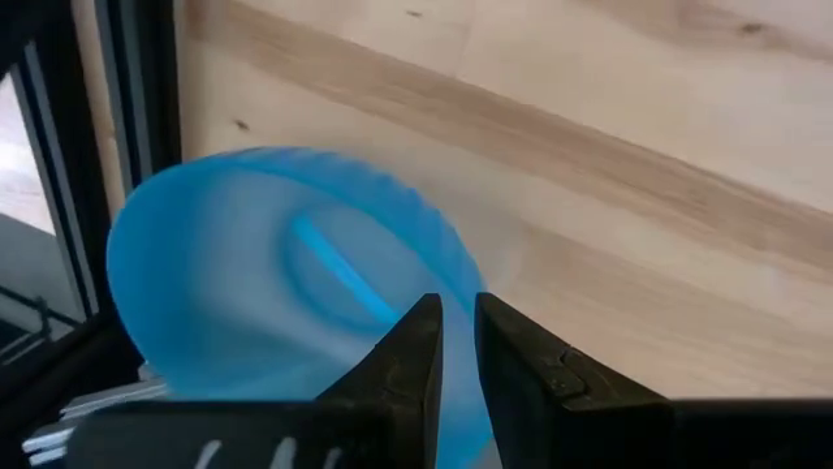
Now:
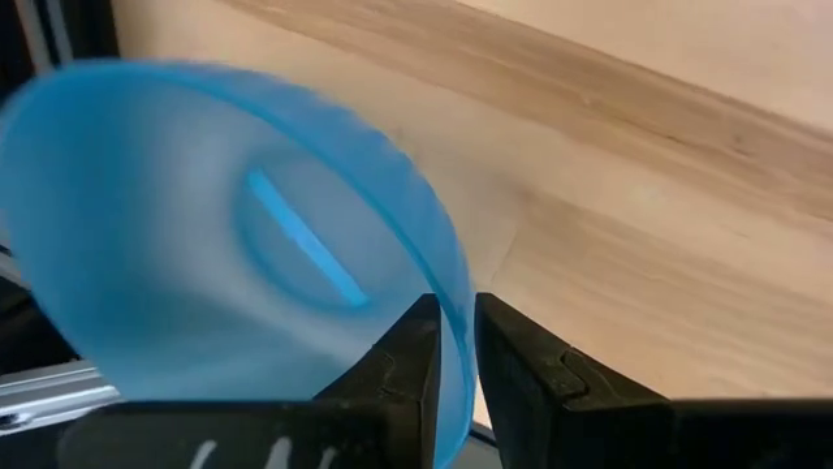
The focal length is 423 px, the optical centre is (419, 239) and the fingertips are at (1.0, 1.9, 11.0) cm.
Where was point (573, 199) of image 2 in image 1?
[569, 235]
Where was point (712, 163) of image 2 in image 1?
[679, 210]
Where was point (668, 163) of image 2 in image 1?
[644, 208]
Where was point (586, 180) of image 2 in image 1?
[579, 219]
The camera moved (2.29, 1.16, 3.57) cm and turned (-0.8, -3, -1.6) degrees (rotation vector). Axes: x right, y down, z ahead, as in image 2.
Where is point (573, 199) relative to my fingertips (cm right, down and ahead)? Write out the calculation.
In image 1: (569, 235)
Lens distortion: small
With the camera's turn undone = (569, 235) rotated by (0.8, 3, 1.6) degrees = (595, 234)
Parallax in y = 234 - 199 = 35 px
Pixels from centre = 234 - 239 = -5 px
Depth = (focal length * move down - pixels from centre * move ahead) / parallax = (423 * 1.16 - (-5) * 3.57) / 35 = (490.68 - (-17.85)) / 35 = 508.53 / 35 = 14.5 cm
Right of the camera = (x - centre x) * depth / focal length = (573 - 419) * 14.5 / 423 = 5.3 cm
Down from the camera = (y - centre y) * depth / focal length = (199 - 239) * 14.5 / 423 = -1.4 cm
Offset = (right, down, depth) - fingertips = (5.3, -1.4, 14.5) - (1.0, 1.9, 11.0) = (4.3, -3.3, 3.5) cm
Between the fingers? no
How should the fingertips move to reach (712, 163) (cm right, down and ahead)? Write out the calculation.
In image 1: (679, 210)
Lens distortion: small
With the camera's turn undone = (679, 210) rotated by (0.8, 3, 1.6) degrees = (712, 211)
Parallax in y = 211 - 163 = 48 px
Pixels from centre = 211 - 239 = -28 px
Depth = (focal length * move down - pixels from centre * move ahead) / parallax = (423 * 1.16 - (-28) * 3.57) / 48 = (490.68 - (-99.96)) / 48 = 590.64 / 48 = 12.3 cm
Right of the camera = (x - centre x) * depth / focal length = (712 - 419) * 12.3 / 423 = 8.5 cm
Down from the camera = (y - centre y) * depth / focal length = (163 - 239) * 12.3 / 423 = -2.2 cm
Offset = (right, down, depth) - fingertips = (8.5, -2.2, 12.3) - (1.0, 1.9, 11.0) = (7.5, -4.1, 1.3) cm
Between the fingers? no
